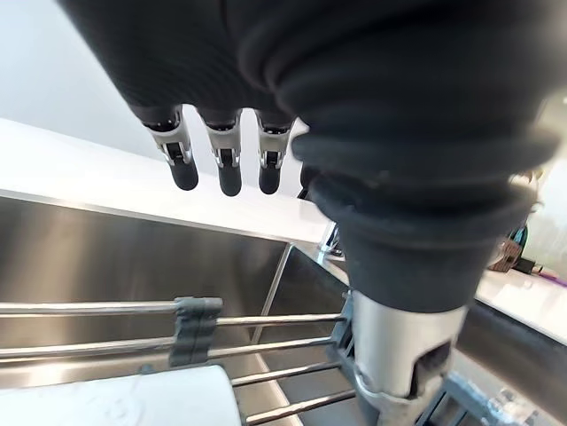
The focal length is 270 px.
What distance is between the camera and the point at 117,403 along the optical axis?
0.11 metres

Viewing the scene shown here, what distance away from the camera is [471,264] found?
2.38 inches

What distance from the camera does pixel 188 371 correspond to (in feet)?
0.44

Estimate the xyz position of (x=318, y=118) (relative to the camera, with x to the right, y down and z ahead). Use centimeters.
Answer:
(0.6, -2.3, 6.0)

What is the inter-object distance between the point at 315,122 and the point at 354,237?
0.093 ft

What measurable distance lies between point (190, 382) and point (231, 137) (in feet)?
0.42

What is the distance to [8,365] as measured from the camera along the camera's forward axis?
269 mm

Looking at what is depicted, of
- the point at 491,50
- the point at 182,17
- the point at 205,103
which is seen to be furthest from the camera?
the point at 205,103

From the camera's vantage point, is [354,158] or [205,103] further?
[205,103]

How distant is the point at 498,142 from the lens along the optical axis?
0.05 meters

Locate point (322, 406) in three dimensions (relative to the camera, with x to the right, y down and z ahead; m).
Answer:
(0.024, 0.141, 0.204)

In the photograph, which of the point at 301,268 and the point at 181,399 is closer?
the point at 181,399

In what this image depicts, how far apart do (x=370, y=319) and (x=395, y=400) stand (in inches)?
1.11

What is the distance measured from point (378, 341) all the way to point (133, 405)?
10.4 cm

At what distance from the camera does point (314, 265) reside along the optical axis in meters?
0.40

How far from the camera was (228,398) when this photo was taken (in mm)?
122

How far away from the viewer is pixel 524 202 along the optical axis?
56mm

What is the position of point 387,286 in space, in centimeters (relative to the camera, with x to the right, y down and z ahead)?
(2.3, 1.6, 6.4)

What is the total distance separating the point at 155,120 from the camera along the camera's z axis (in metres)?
0.11

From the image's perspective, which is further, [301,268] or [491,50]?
[301,268]

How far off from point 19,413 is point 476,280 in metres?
0.16

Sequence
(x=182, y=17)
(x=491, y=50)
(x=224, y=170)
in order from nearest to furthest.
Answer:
(x=491, y=50)
(x=182, y=17)
(x=224, y=170)
